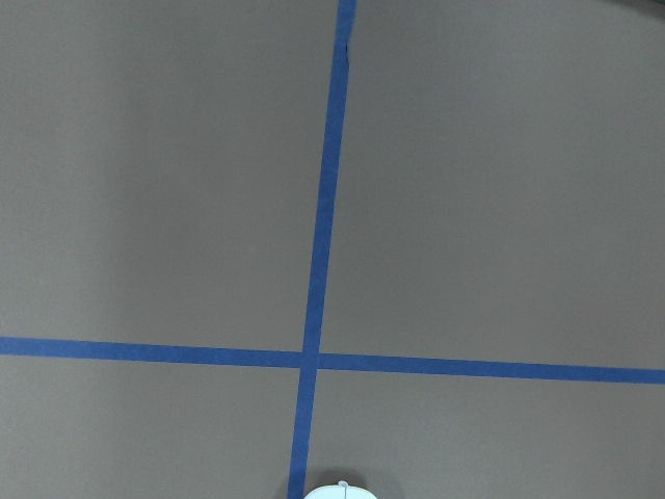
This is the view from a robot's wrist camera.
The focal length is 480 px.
Prompt: From where this photo was taken, how far away is the spot at pixel (486,409) in cm? Reply in plain English.
Response: I'd estimate 30.7cm.

Prompt: From where this photo was taken, how far away is the spot at pixel (46,300) in cm? Reply in plain English.
Response: It's 26.0cm away.

Prompt: Tell me the distance between the spot at pixel (522,61) and the spot at pixel (46,300). Use cm. Reply in plain English.
Response: It comes to 30.0cm.

